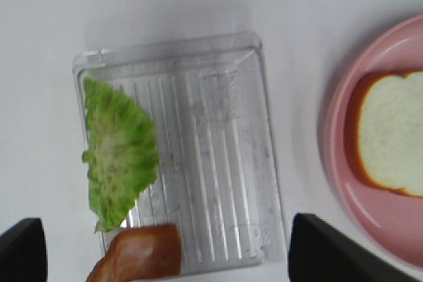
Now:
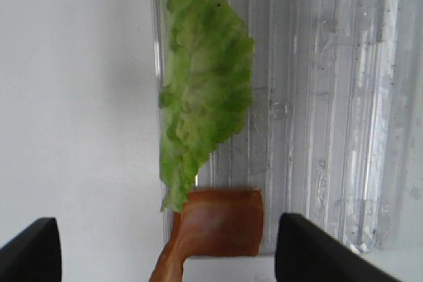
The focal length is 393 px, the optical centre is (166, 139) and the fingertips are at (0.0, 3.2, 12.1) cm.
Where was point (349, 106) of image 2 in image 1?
[224, 159]
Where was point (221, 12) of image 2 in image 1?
[130, 107]
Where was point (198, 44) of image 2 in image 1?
[117, 127]
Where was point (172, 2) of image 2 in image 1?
[94, 103]
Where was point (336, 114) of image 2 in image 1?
[216, 166]
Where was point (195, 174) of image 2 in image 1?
[125, 215]
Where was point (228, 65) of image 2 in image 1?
[139, 139]
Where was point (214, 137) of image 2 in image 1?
[136, 187]
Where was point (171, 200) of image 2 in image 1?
[102, 225]
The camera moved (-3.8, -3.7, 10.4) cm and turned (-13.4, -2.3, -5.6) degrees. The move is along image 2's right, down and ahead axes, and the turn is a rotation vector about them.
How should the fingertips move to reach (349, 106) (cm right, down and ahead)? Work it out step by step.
Same point in image 1: (224, 159)
Lens distortion: small
Corrected for the turn = (224, 159) rotated by (13.4, 2.3, 5.6) degrees = (243, 73)
Parallax in x = 243 − 349 = -106 px
Pixels from centre = 243 − 166 = 77 px
Depth = (focal length × move right − pixels from centre × move ahead) / parallax = (393 × (-3.8) − 77 × 10.4) / (-106) = (-1493.4 − 800.8) / (-106) = -2294.2 / (-106) = 21.6 cm
Right of the camera = (x − centre x) × depth / focal length = (349 − 166) × 21.6 / 393 = 10.1 cm
Down from the camera = (y − centre y) × depth / focal length = (106 − 139) × 21.6 / 393 = -1.8 cm
Offset = (right, down, depth) − fingertips = (10.1, -1.8, 21.6) − (0.0, 3.2, 12.1) = (10.1, -5.0, 9.5) cm
Would the fingertips close on that exact spot? no
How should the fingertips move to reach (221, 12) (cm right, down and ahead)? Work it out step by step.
Same point in image 1: (130, 107)
Lens distortion: small
Corrected for the turn = (130, 107) rotated by (13.4, 2.3, 5.6) degrees = (153, 8)
Parallax in x = 153 − 221 = -68 px
Pixels from centre = 153 − 166 = -13 px
Depth = (focal length × move right − pixels from centre × move ahead) / parallax = (393 × (-3.8) − (-13) × 10.4) / (-68) = (-1493.4 − (-135.2)) / (-68) = -1358.2 / (-68) = 20.0 cm
Right of the camera = (x − centre x) × depth / focal length = (221 − 166) × 20.0 / 393 = 2.8 cm
Down from the camera = (y − centre y) × depth / focal length = (12 − 139) × 20.0 / 393 = -6.5 cm
Offset = (right, down, depth) − fingertips = (2.8, -6.5, 20.0) − (0.0, 3.2, 12.1) = (2.8, -9.7, 7.9) cm
Would the fingertips close on that exact spot? no
